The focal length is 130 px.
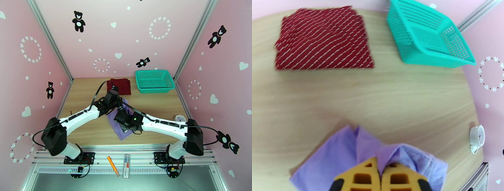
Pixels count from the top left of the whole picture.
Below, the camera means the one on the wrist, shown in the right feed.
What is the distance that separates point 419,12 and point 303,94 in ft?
1.552

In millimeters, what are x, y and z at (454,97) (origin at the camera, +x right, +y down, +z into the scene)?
(271, -2, 419)

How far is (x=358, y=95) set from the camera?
280 mm

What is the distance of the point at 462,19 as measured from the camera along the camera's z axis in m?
0.486

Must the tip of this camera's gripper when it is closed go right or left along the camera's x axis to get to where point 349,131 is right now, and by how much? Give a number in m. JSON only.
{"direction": "left", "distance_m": 0.057}

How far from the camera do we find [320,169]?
196 millimetres

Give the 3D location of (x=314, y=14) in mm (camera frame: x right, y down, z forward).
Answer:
(-172, -223, 258)

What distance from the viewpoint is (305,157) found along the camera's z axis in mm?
197

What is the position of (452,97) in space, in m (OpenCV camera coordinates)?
(0.257, -0.004, 0.414)

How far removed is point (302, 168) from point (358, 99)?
0.612 ft

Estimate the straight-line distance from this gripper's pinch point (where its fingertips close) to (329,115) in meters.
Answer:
0.182

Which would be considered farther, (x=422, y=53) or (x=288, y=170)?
(x=422, y=53)

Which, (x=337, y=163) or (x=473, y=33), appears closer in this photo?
(x=337, y=163)

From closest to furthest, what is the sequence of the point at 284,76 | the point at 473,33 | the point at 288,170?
the point at 288,170 → the point at 284,76 → the point at 473,33

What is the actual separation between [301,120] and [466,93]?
588 millimetres

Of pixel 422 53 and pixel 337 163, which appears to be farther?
pixel 422 53

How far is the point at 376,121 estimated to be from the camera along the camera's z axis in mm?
277

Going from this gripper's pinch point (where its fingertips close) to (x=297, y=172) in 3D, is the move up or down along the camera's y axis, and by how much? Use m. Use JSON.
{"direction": "down", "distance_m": 0.090}

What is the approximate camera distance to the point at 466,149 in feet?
1.215

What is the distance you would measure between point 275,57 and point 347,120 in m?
0.234

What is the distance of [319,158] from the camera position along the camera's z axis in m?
0.200

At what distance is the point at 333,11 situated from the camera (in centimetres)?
27.9

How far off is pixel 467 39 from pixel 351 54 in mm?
626

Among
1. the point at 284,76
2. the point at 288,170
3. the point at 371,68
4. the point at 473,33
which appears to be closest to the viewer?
the point at 288,170

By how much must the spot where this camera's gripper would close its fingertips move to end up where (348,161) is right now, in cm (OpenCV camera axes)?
(-5.7, 6.4, 12.0)

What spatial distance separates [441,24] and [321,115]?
59.1 centimetres

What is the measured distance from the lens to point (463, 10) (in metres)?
0.413
